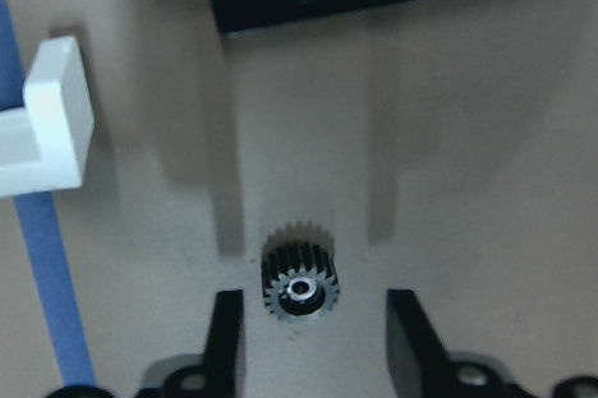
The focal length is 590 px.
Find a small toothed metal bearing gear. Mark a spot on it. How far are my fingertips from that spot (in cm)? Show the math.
Where the fingertips would meet: at (315, 325), depth ≈ 16.0 cm
Small toothed metal bearing gear: at (300, 286), depth ≈ 16.6 cm
Ahead = object depth - fingertip depth = 16.6 - 16.0 = 0.6 cm
Right of the fingertips ≈ -0.4 cm
Down from the fingertips ≈ -0.9 cm
Distance = √(ahead² + right² + down²) = √(0.6² + (-0.4)² + (-0.9)²) = 1.2 cm
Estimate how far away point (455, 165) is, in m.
0.163
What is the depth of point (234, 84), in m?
0.147
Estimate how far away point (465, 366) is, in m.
0.113
